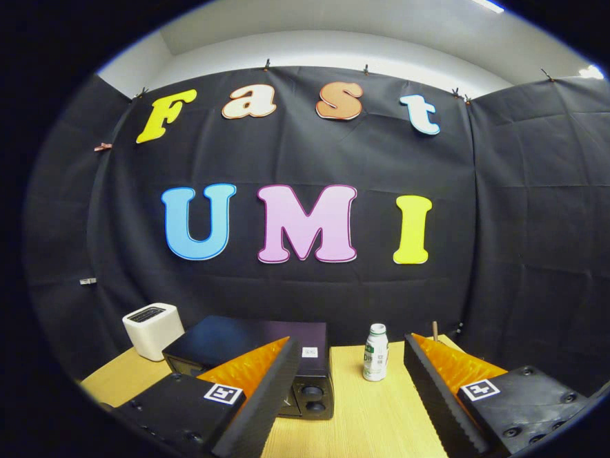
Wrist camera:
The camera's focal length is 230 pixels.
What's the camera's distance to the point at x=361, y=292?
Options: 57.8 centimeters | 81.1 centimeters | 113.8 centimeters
81.1 centimeters
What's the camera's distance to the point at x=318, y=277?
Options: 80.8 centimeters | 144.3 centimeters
80.8 centimeters
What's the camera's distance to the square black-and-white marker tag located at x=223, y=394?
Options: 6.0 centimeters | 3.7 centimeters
6.0 centimeters
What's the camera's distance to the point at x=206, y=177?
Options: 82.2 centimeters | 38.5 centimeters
82.2 centimeters
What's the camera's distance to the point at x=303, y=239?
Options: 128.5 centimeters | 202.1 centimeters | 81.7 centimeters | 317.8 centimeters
81.7 centimeters
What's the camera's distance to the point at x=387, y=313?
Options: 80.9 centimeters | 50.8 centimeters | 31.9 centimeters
80.9 centimeters
